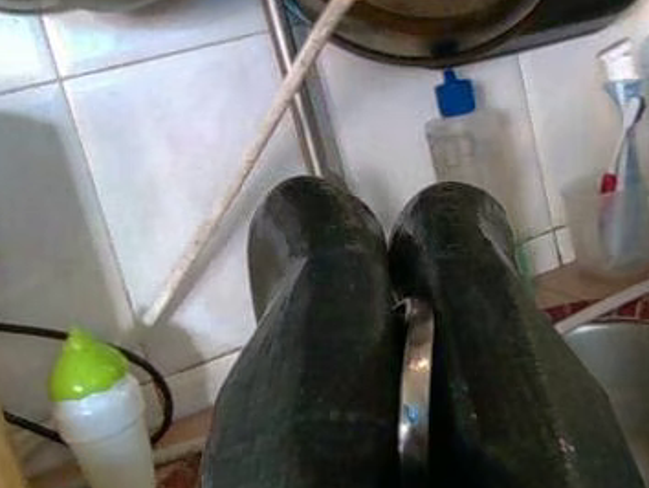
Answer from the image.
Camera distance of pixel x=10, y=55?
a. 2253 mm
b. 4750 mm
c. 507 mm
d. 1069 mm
c
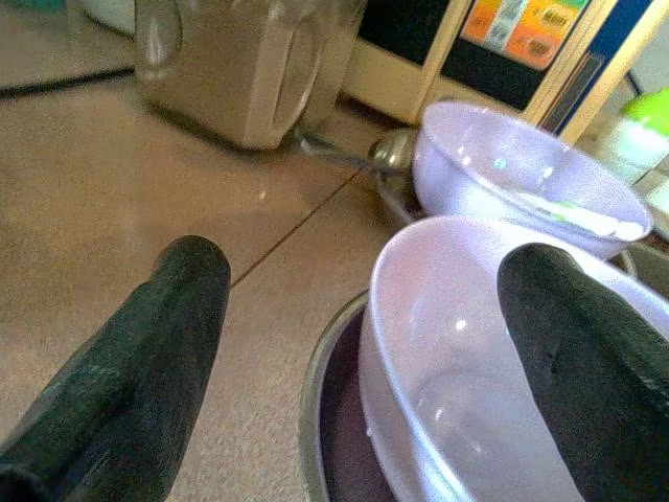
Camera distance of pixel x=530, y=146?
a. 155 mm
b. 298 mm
b
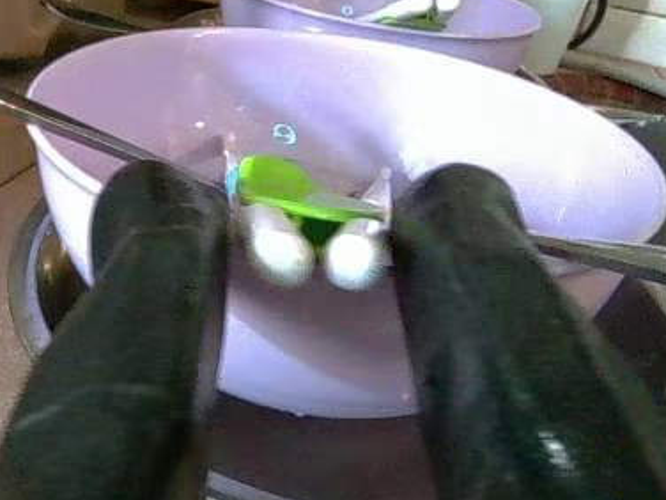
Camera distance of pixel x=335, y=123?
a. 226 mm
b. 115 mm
a
